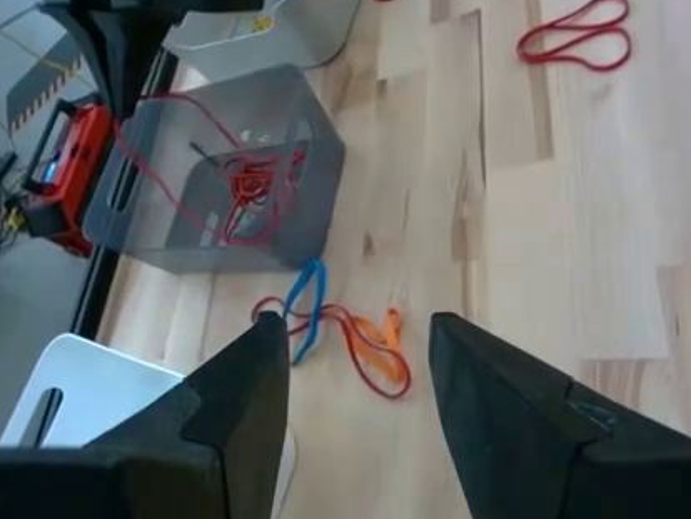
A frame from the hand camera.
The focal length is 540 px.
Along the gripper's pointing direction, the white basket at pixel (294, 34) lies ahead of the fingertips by 40 cm.
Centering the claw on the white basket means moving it 3 cm to the left and 6 cm up.
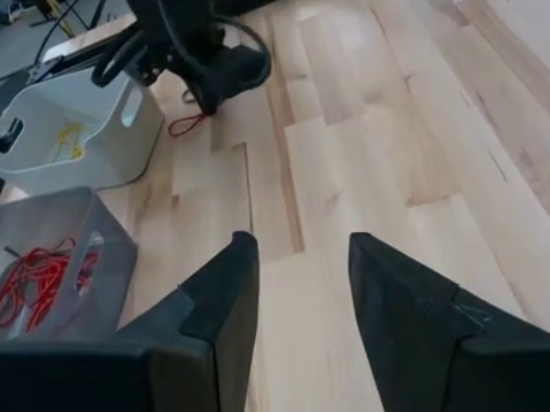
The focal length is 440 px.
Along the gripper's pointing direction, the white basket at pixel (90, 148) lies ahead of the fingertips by 33 cm.
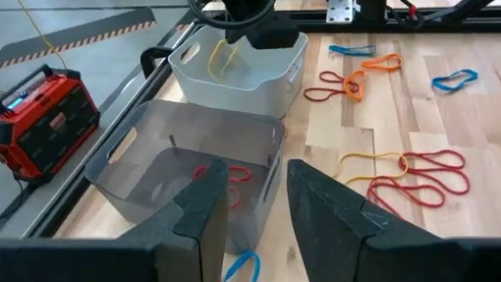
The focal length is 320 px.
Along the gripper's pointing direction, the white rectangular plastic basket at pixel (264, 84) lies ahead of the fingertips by 32 cm.
